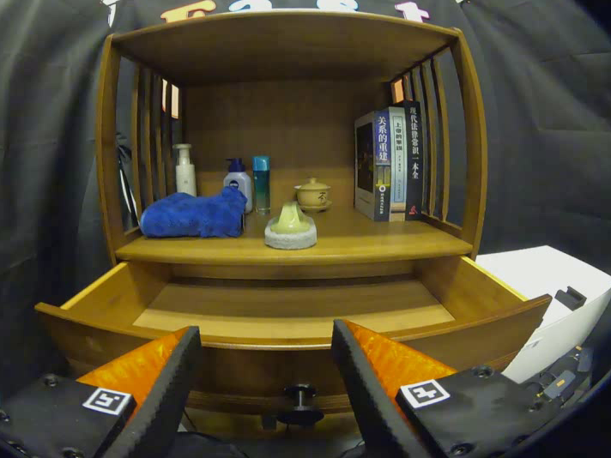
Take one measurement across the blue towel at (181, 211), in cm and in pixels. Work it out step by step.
True size ≈ 16.3 cm
Edges: (144, 211), (244, 211)
Apparent size = 244 − 144 = 100 px
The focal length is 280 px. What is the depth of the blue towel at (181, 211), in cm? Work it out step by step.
Distance = focal length × true size / apparent size = 280 × 16.3 / 100 = 45.6 cm
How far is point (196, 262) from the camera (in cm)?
36.4
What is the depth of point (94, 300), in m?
0.29
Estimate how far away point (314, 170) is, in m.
0.69
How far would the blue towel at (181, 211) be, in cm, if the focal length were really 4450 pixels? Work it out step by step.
Distance = focal length × true size / apparent size = 4450 × 16.3 / 100 = 725.4 cm
